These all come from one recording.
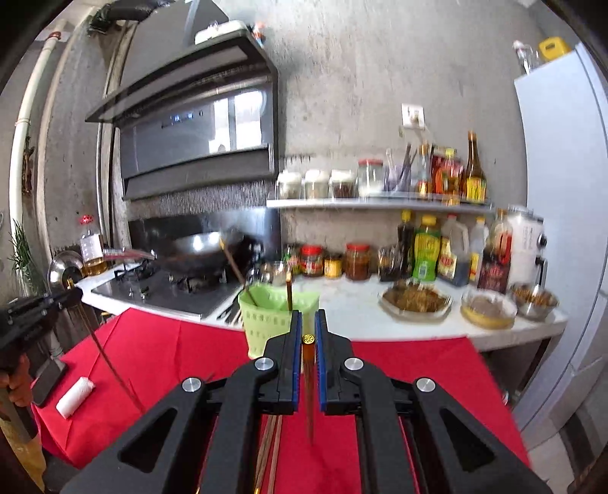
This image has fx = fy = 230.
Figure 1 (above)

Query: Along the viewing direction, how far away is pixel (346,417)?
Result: 30.1 cm.
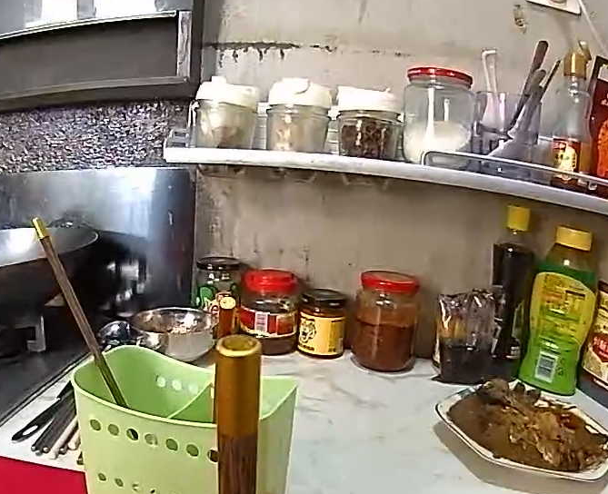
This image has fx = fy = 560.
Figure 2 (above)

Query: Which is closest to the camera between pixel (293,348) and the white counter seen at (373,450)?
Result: The white counter seen at (373,450).
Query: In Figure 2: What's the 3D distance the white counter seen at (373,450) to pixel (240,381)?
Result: 51.2 cm.
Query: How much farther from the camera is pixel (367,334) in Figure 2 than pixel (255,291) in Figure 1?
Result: 31.3 cm.
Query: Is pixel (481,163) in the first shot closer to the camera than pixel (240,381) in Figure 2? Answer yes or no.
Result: No.
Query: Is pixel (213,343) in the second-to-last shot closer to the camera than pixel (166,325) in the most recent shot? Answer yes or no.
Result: Yes.
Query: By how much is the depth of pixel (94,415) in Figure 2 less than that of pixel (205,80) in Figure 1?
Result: 31.0 cm.
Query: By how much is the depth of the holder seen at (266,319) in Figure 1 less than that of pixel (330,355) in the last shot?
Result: 41.4 cm.
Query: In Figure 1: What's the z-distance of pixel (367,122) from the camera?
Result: 73.4 cm.
